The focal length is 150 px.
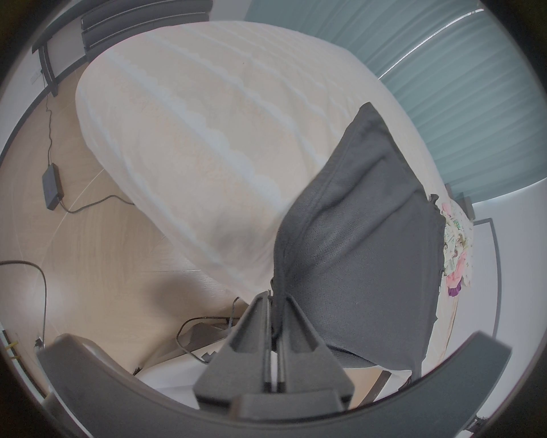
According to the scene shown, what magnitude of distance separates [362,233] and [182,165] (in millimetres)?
186

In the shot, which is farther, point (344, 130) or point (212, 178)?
point (344, 130)

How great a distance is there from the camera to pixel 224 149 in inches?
4.35

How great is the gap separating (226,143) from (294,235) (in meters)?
0.095

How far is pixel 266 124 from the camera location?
0.132 meters

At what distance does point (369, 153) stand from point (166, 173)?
25.0 cm

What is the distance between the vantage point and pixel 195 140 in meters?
0.103

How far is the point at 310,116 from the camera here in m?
0.165

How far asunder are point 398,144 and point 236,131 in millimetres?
449

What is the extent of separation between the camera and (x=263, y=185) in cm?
11.9

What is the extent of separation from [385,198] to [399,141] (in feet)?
1.088

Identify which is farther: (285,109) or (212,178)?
(285,109)

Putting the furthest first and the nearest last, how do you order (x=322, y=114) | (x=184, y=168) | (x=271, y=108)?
(x=322, y=114) > (x=271, y=108) > (x=184, y=168)

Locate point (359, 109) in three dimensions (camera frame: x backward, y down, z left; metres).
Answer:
(-0.239, -0.231, -0.182)

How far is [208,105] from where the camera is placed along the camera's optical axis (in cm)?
11.1

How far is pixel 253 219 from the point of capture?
4.51 inches

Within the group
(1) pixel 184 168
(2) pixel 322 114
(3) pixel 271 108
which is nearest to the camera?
(1) pixel 184 168

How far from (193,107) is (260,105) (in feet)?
0.230

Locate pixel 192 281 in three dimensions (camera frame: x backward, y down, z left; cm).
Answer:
(-45.6, 22.1, 28.4)

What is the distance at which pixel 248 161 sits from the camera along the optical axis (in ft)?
0.383

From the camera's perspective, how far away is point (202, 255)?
0.383ft

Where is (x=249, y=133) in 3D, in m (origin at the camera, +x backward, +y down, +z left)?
(-0.122, -0.078, 0.021)

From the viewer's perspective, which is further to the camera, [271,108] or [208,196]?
[271,108]
